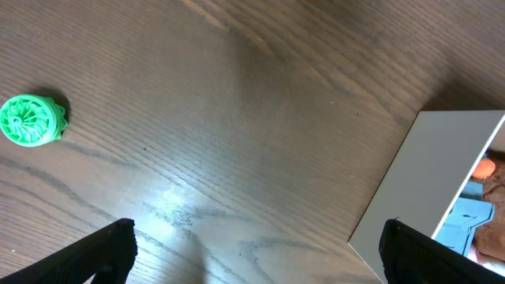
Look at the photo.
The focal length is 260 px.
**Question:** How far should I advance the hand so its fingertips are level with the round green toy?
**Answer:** 0.163 meters

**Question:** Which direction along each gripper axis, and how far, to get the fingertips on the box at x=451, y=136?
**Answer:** 0.193 meters right, 0.032 meters down, 0.154 meters forward

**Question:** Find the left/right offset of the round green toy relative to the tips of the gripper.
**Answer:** 0.217 meters left

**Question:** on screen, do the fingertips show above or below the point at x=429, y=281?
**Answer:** above

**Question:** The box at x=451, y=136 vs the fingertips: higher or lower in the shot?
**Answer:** higher

